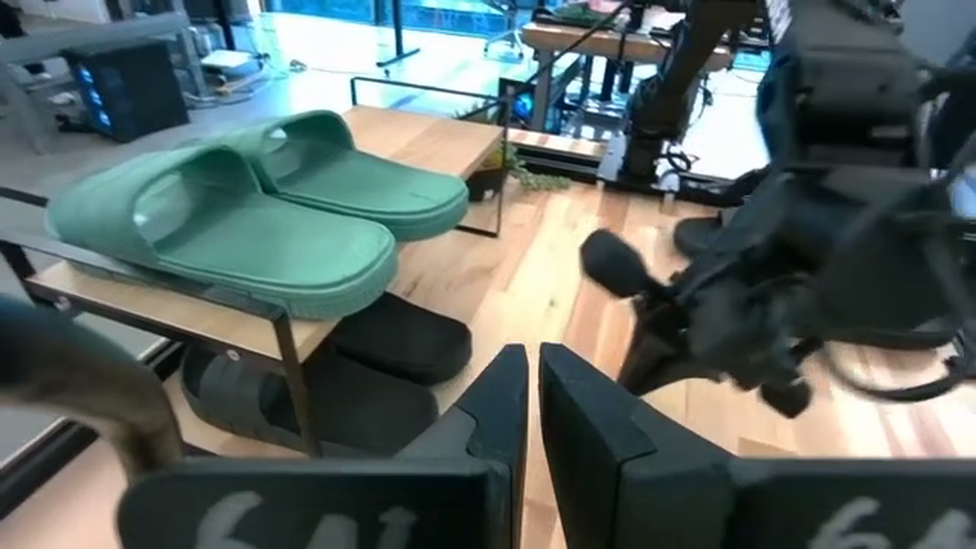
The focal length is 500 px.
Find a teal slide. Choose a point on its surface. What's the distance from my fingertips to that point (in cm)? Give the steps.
Where the fingertips would meet: at (537, 365), depth ≈ 11.0 cm
Teal slide: at (174, 212), depth ≈ 34.6 cm
Ahead = object depth − fingertip depth = 34.6 − 11.0 = 23.6 cm
Right of the fingertips ≈ -23.4 cm
Down from the fingertips ≈ -6.6 cm
Distance = √(ahead² + right² + down²) = √(23.6² + (-23.4)² + (-6.6)²) = 33.9 cm
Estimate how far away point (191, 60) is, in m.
3.356
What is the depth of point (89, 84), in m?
2.650
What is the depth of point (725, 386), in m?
0.468
